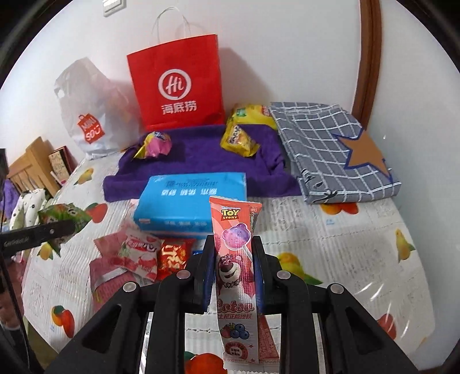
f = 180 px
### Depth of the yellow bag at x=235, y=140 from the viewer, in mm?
approx. 361 mm

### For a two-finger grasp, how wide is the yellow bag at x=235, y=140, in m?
approx. 0.054 m

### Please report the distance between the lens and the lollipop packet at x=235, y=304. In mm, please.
approx. 90 mm

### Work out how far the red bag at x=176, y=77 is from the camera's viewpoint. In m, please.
approx. 0.339 m

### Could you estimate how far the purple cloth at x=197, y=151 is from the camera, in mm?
approx. 401 mm

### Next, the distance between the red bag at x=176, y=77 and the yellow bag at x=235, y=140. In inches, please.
approx. 8.7 in

